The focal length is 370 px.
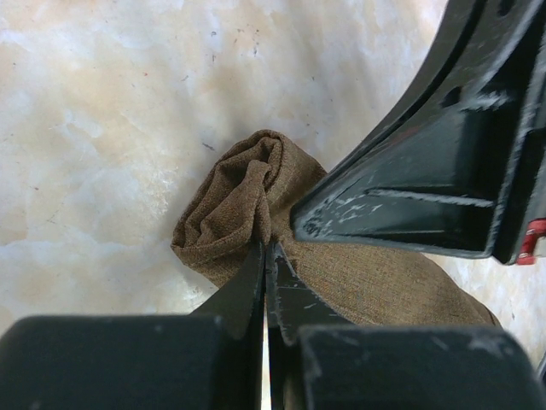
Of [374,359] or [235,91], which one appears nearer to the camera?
[374,359]

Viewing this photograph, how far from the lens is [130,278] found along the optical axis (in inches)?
6.04

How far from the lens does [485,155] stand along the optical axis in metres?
0.144

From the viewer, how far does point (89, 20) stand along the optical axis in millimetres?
147

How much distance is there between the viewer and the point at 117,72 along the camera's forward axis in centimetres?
15.3

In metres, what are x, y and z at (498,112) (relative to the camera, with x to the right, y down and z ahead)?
(0.083, -0.034, 0.136)

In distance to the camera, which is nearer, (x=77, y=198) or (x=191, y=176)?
(x=77, y=198)

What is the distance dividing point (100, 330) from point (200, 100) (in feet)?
0.513

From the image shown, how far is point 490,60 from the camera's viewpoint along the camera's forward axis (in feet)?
0.401

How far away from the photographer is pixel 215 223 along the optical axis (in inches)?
5.93

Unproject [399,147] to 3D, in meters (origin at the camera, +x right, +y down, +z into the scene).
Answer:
(0.048, -0.022, 0.140)

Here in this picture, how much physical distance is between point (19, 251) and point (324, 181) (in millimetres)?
119

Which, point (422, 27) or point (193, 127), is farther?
point (422, 27)

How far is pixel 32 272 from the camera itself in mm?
133

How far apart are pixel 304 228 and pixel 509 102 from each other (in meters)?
0.088

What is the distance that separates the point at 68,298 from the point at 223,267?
60 mm

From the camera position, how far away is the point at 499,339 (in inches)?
1.29

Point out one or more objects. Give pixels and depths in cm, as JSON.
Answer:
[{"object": "bunched cloth", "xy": [239, 210], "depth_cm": 14.7}]
